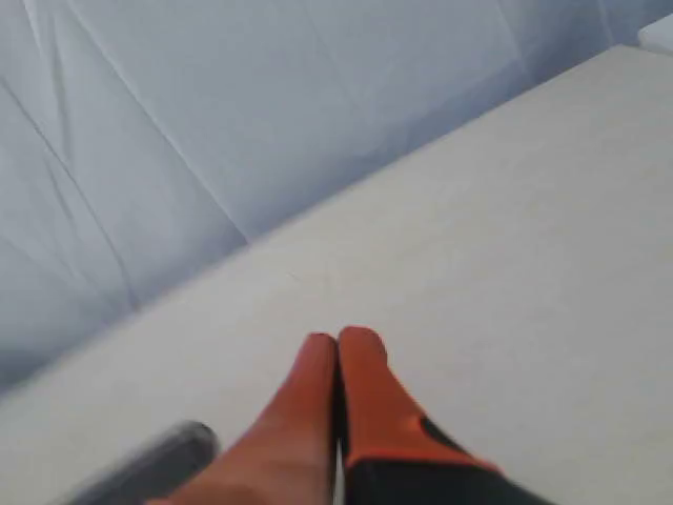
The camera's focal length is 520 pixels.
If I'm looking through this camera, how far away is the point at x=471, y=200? 51.3 cm
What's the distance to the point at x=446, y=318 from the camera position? 39.9 cm
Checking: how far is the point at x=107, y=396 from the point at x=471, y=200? 45.4 cm
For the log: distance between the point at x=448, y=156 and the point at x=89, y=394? 50.9 cm
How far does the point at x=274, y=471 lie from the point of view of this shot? 6.6 cm
